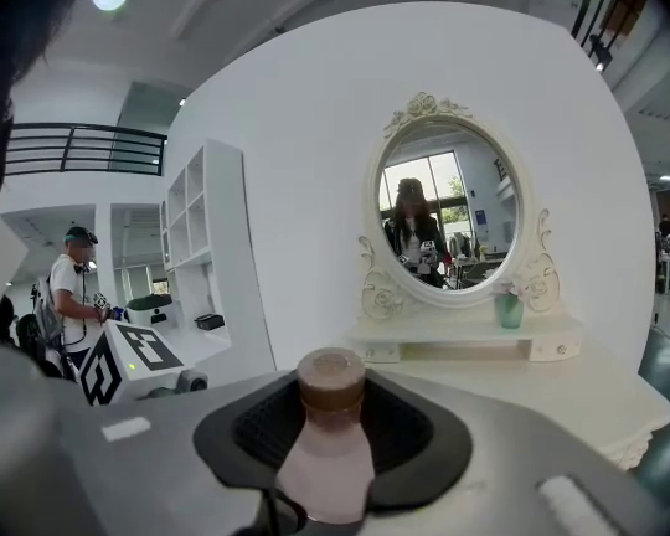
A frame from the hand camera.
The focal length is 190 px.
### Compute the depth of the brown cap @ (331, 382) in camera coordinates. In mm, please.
That's 83mm.

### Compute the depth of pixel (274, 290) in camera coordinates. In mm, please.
That's 955mm.

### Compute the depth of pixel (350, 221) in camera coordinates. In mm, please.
That's 673mm.

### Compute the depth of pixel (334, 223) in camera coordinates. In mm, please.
That's 714mm.

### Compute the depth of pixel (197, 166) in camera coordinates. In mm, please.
That's 975mm.

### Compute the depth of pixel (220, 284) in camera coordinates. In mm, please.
That's 835mm.

